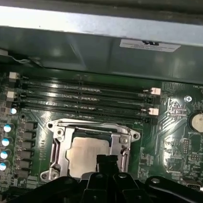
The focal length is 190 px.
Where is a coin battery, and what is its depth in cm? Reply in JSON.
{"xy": [200, 122], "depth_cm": 19.7}
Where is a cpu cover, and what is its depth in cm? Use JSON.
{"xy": [58, 147], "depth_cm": 20.3}
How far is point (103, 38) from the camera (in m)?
0.10
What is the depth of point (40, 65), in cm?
21.1
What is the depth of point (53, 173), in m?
0.20
